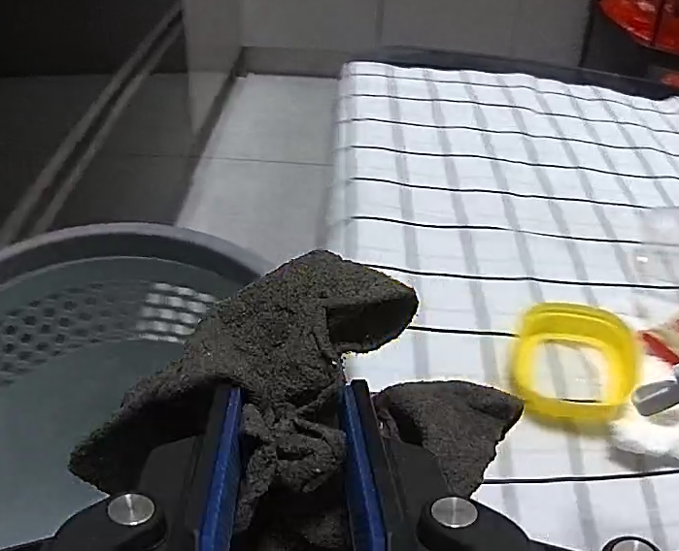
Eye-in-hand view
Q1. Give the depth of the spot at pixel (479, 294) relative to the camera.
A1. 35.7 cm

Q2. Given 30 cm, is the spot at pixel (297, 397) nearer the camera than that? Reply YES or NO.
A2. YES

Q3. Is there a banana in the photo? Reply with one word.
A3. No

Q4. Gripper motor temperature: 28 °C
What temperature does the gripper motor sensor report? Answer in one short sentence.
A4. The gripper motor is at 28 °C.

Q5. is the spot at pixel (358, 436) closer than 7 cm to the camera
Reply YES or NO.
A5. NO

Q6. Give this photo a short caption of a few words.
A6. Gripper holding a dark cloth beside a basket

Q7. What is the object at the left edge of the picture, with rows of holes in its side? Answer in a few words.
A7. A grey plastic basket

